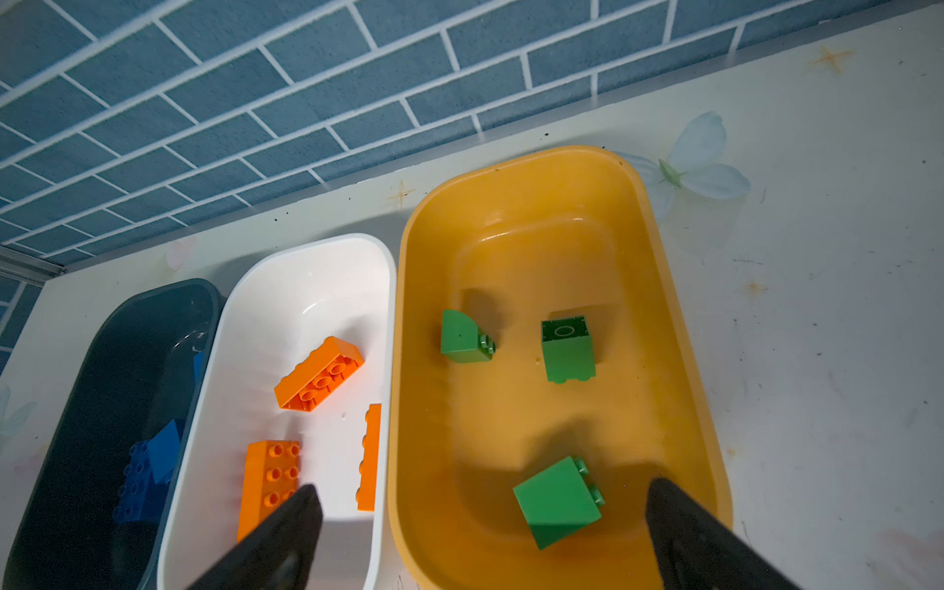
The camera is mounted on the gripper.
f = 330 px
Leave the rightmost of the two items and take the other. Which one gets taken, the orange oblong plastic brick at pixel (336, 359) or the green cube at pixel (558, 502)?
the orange oblong plastic brick
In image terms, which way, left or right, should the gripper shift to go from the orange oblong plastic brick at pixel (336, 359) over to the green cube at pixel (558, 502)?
right
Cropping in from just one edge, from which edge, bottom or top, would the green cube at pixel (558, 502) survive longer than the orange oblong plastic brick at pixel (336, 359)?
top
